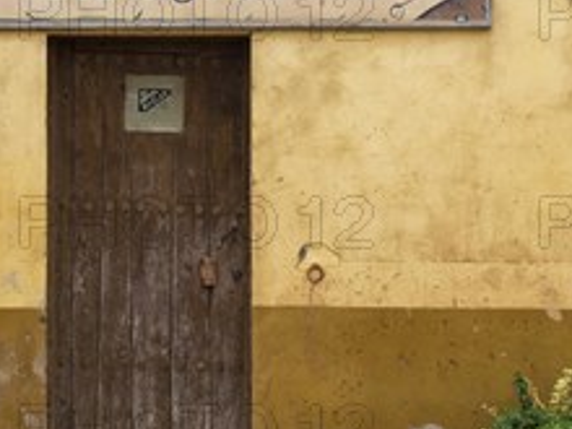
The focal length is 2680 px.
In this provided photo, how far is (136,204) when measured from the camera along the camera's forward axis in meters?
13.3

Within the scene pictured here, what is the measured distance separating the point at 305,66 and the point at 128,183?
3.51ft

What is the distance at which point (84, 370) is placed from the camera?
43.7ft

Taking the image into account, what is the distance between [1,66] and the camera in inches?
512

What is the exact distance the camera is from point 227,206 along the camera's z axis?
43.6 ft

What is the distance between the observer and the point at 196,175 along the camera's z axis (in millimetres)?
13291

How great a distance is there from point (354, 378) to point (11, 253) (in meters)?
1.77

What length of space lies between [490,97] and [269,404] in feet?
6.03

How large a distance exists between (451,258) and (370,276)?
1.32 feet

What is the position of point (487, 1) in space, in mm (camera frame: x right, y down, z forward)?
(978, -1034, 12973)

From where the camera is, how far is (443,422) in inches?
514

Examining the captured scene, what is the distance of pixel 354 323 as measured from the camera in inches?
514

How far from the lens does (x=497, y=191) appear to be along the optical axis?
13043 millimetres

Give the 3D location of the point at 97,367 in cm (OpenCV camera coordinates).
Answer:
(-93, 76, 1331)

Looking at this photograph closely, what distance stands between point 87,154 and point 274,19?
117 cm

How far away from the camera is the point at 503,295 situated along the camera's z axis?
42.8 ft

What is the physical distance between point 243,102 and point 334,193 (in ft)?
2.21

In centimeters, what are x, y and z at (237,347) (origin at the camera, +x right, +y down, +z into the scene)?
(-24, 66, 1329)
